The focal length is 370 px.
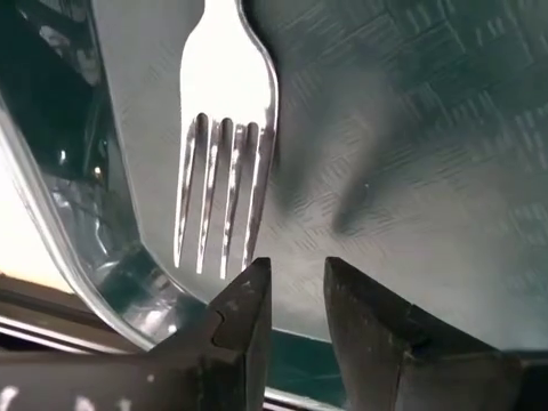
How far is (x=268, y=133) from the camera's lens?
0.10 m

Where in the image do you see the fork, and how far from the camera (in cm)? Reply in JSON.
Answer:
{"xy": [227, 80], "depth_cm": 9.3}

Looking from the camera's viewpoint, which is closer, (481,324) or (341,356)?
(341,356)

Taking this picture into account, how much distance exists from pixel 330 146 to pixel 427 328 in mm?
54

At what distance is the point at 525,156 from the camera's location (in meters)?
0.09

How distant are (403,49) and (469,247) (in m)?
0.06

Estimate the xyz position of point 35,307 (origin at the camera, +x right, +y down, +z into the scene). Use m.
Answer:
(-0.128, 0.055, 0.196)

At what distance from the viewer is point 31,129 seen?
101 mm

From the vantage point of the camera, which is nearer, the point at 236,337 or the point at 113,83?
the point at 236,337

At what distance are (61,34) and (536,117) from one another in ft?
0.39

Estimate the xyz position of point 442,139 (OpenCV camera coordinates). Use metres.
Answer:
(0.042, -0.016, 0.091)

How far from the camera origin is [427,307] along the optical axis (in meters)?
0.13

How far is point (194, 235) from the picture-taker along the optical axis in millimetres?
135

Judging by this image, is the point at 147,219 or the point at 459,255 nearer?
the point at 459,255

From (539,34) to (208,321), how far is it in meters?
0.08

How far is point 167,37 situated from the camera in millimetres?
92

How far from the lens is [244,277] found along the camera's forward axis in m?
0.09

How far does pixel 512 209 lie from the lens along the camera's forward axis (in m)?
0.10
